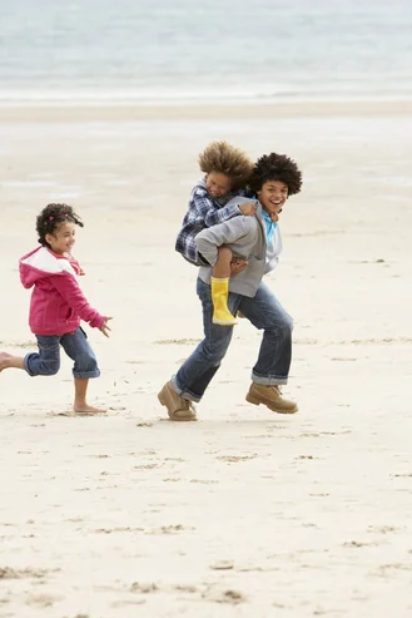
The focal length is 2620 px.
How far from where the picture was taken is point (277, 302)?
13.1 metres

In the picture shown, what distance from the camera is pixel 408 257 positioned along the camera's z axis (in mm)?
24793

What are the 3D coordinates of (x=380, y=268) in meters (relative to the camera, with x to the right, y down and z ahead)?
(1.57, -0.36, 23.54)

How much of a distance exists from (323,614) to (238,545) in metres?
1.25

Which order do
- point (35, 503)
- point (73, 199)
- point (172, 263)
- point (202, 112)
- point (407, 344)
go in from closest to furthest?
point (35, 503) < point (407, 344) < point (172, 263) < point (73, 199) < point (202, 112)

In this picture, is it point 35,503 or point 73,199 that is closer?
point 35,503

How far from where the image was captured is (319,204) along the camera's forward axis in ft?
104

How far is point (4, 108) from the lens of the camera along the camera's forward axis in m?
62.4

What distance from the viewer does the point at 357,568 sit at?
8220 mm

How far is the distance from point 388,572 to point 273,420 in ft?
16.3

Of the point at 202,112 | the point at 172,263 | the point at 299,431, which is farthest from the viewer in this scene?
the point at 202,112

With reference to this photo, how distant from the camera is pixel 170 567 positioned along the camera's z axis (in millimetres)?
8314

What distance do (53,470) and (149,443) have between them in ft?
3.87

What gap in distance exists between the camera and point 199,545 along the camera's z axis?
8721mm

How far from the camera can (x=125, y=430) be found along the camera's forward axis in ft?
41.1

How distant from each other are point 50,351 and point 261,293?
48.2 inches

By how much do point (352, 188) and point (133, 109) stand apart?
26.9 m

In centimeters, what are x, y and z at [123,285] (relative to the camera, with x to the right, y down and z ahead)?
(-71, -20, 2234)

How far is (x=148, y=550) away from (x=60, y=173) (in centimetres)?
2906

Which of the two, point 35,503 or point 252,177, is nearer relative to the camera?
point 35,503

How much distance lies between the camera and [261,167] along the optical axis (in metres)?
12.5

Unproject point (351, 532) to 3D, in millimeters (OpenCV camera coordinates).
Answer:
(496, 761, 8938)

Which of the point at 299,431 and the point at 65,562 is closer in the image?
the point at 65,562
